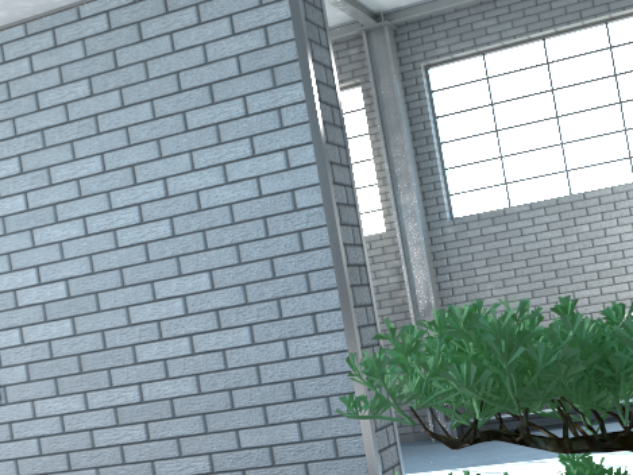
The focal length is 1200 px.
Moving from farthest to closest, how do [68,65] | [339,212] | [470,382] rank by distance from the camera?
1. [68,65]
2. [339,212]
3. [470,382]

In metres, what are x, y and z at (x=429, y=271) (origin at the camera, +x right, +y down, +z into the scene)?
(1.03, 0.32, 11.18)

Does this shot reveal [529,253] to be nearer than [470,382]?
No

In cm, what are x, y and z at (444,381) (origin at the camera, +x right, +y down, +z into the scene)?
(8, 9, 72)

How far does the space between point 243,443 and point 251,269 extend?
2.02 ft

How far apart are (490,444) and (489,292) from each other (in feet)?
5.39

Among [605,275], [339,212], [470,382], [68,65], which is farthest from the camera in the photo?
[605,275]

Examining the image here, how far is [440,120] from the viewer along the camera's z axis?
1167cm

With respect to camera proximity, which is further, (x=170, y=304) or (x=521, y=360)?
(x=170, y=304)

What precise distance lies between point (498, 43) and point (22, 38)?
24.4 feet

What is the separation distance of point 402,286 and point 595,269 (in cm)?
175

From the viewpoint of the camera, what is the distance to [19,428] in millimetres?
4494

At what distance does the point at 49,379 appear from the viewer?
4.46 meters

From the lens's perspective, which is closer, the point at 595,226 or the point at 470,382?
the point at 470,382

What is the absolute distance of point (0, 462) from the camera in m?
4.52

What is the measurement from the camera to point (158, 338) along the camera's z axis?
4.31 metres

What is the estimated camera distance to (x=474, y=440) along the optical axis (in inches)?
29.0

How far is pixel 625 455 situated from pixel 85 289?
509 centimetres

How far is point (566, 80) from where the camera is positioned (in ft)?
37.1

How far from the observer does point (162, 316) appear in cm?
431

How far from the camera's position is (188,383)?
14.0 ft

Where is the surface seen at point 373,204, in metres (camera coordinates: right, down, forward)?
(0.54, -0.32, 11.87)

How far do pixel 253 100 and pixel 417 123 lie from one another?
7.44m
